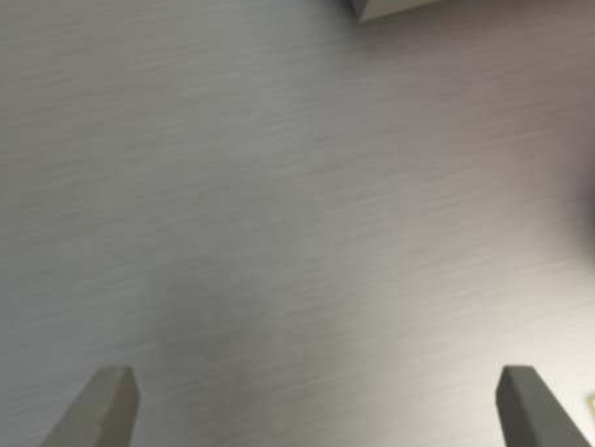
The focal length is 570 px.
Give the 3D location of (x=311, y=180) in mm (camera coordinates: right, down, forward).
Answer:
(4, -13, 168)

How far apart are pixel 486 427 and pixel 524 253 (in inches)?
2.13

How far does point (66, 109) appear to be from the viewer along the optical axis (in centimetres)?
16.5

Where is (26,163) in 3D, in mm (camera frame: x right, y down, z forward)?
(-75, -17, 163)

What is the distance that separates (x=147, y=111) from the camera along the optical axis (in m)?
0.166

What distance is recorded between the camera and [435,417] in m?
0.167

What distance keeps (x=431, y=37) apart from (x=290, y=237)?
75 mm

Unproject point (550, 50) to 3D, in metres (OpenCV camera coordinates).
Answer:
(0.080, -0.055, 0.175)

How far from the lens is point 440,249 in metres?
0.170

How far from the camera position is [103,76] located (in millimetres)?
166

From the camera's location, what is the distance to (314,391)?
16.5 centimetres

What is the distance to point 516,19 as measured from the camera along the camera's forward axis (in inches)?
6.88

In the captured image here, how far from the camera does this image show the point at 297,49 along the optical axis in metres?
0.170

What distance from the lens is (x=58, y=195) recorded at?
0.536 feet
